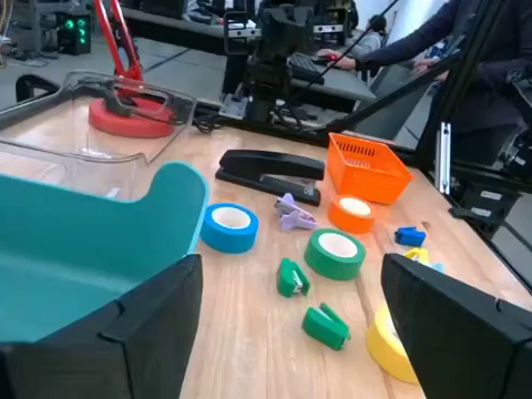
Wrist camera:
(1) The black stapler: how far in front of the fingers, along the direction the hand points (meters)? Roughly is fine.
Solution: Approximately 0.41 m
(2) Should you shift left or right to be lined up with the black stapler?
Solution: Left
